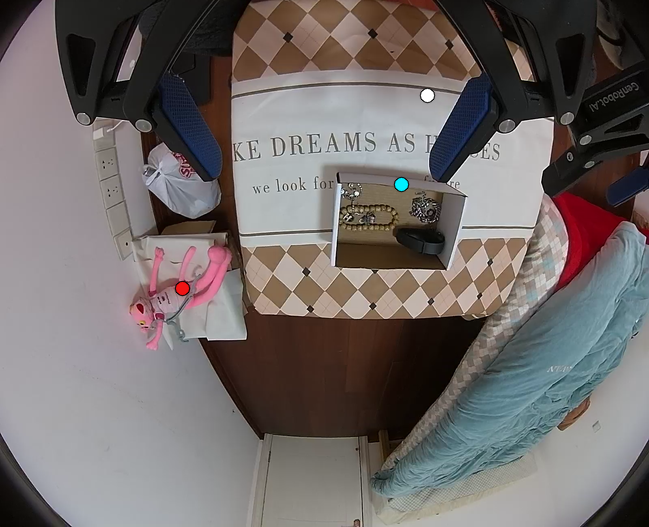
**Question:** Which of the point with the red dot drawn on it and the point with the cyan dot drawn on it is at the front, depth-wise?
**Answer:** the point with the cyan dot drawn on it

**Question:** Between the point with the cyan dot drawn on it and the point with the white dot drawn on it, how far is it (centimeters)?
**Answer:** about 15.0 centimeters

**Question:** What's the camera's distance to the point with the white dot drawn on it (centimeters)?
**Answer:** about 29.3 centimeters

